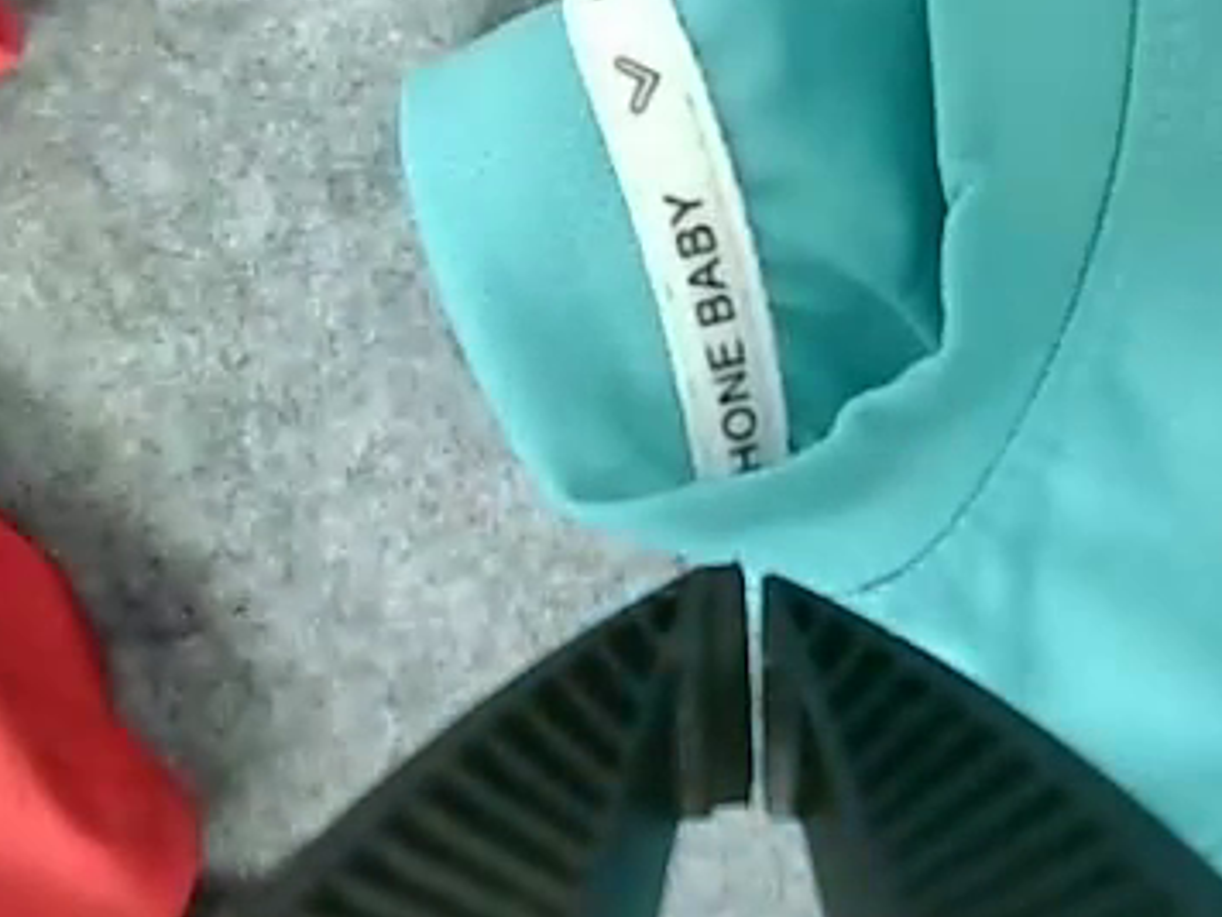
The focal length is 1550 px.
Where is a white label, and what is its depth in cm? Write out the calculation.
Pixel: (681, 228)
Endpoints: (634, 226), (739, 196)
Size in the image = √((739 - 634)² + (226 - 196)²) = 109 px
Real size ≈ 1.1 cm
Depth = focal length × real size / size in the image = 1550 × 1.1 / 109 = 15.6 cm
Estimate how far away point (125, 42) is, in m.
0.169
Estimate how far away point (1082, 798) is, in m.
0.100
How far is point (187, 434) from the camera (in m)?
0.177
